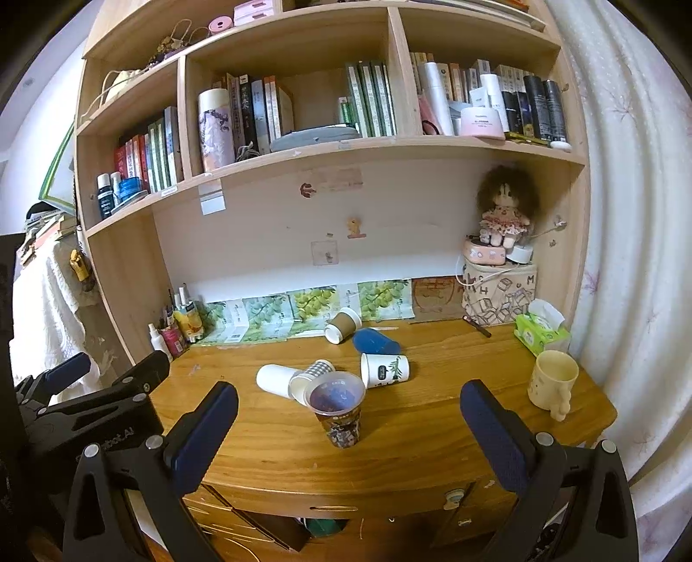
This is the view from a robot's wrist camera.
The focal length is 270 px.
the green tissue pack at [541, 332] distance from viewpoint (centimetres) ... 48.1
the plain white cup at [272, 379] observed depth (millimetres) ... 503
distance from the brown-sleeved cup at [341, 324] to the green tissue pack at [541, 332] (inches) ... 18.9
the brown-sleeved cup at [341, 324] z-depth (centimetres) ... 66.3
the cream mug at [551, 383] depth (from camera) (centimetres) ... 34.1
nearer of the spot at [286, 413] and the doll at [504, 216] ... spot at [286, 413]
